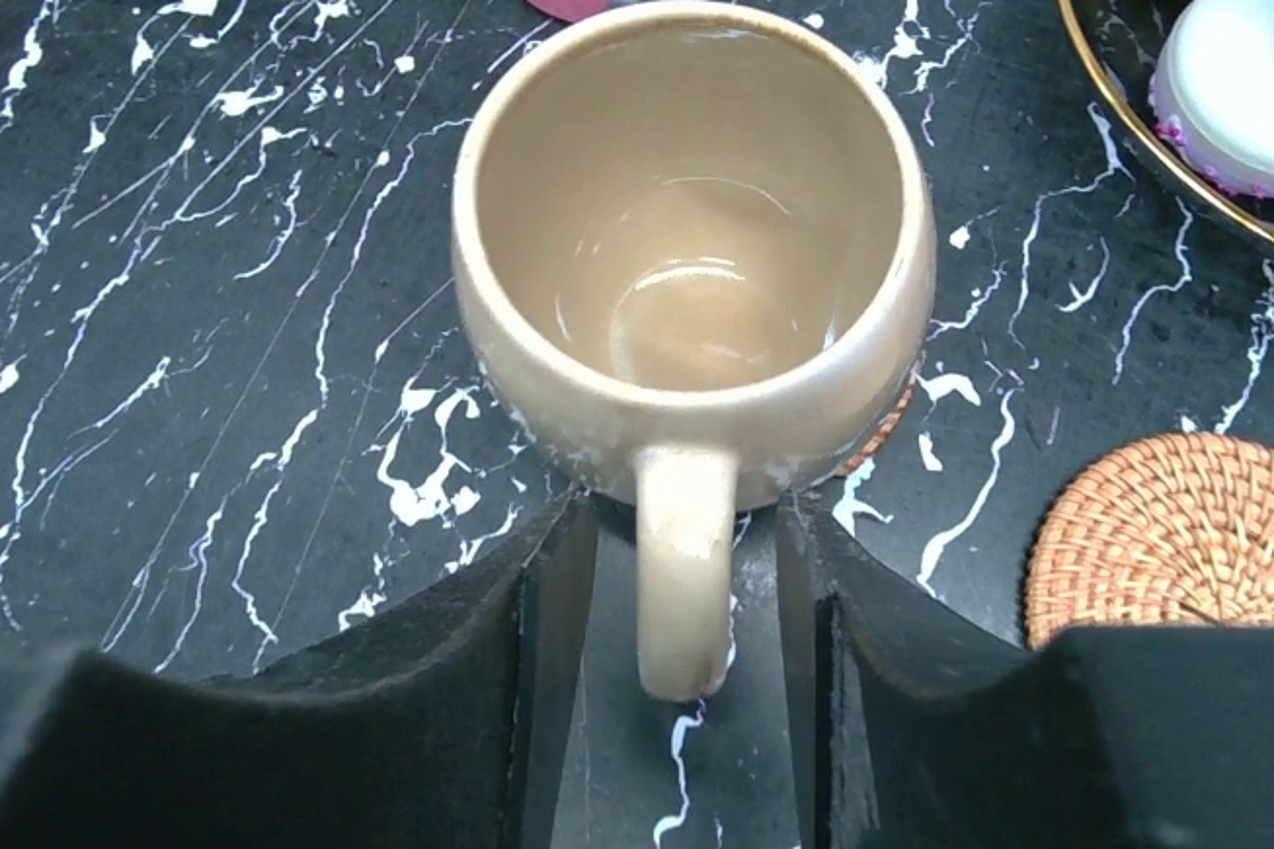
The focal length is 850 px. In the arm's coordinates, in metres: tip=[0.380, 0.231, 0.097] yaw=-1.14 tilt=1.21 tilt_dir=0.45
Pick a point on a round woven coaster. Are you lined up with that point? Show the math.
Round woven coaster: at (1196, 533)
Going straight down, the gripper lands at: (680, 510)
Gap right in the image ≈ 0.129 m
Gap up in the image ≈ 0.009 m (measured in the arm's xy plane; from this camera angle, the point appears below the landing spot)
Image right, in the arm's axes = (cos(yaw), sin(yaw)) = (cos(-1.14), sin(-1.14)) = (0.418, -0.909)
Image up, in the arm's axes = (-sin(yaw), cos(yaw)) = (0.909, 0.418)
Move = gap right × image right + gap up × image up = 0.129 × (0.418, -0.909) + 0.009 × (0.909, 0.418) = (0.062, -0.113) m
Target = tip + move = (0.380, 0.231) + (0.062, -0.113) = (0.442, 0.118) m
Length of the move = √(0.062² + (-0.113)²) = 0.129 m
Lined up (within 0.02 m)? 0.129 ≥ 0.02, so no
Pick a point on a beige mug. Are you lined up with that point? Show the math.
Beige mug: at (697, 237)
Going straight down, the gripper lands at: (680, 510)
Gap right in the image ≈ 0.001 m
Gap up in the image ≈ 0.077 m
Image right, in the arm's axes = (cos(yaw), sin(yaw)) = (cos(-1.14), sin(-1.14)) = (0.418, -0.909)
Image up, in the arm's axes = (-sin(yaw), cos(yaw)) = (0.909, 0.418)
Move = gap right × image right + gap up × image up = 0.001 × (0.418, -0.909) + 0.077 × (0.909, 0.418) = (0.070, 0.031) m
Target = tip + move = (0.380, 0.231) + (0.070, 0.031) = (0.450, 0.262) m
Length of the move = √(0.070² + 0.031²) = 0.077 m
Lined up (within 0.02 m)? 0.077 ≥ 0.02, so no
